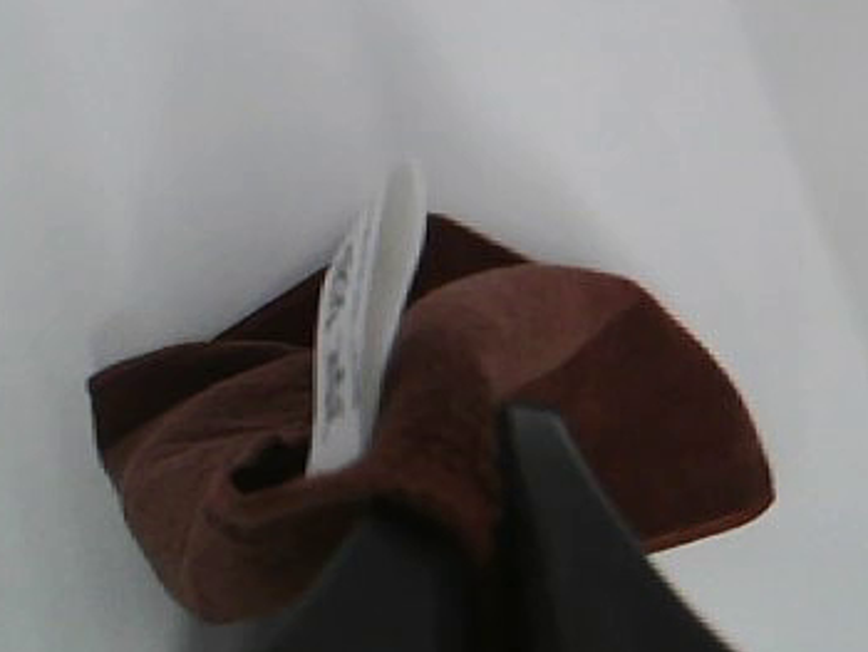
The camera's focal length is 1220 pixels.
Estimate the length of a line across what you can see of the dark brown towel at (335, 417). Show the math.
Actual span ≈ 21.3 cm
Endpoints: (102, 456), (709, 355)
Apparent span = √((709 − 102)² + (456 − 355)²) = 615 px
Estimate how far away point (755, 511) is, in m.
0.435
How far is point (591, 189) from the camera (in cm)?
46.3
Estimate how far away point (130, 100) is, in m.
0.429
